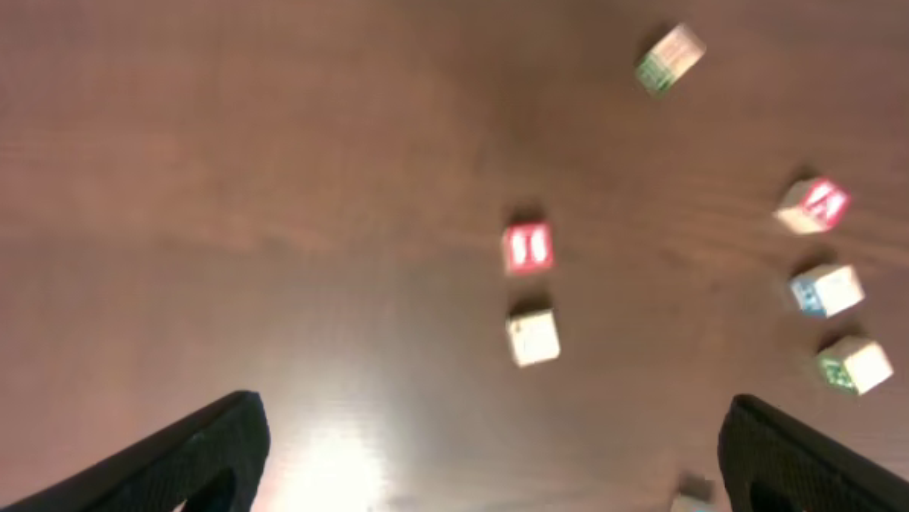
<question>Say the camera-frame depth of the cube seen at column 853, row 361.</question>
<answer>371 millimetres</answer>
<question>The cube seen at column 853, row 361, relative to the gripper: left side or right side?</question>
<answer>right</answer>
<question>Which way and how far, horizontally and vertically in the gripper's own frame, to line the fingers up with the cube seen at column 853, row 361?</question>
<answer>right by 275 millimetres; down by 172 millimetres</answer>
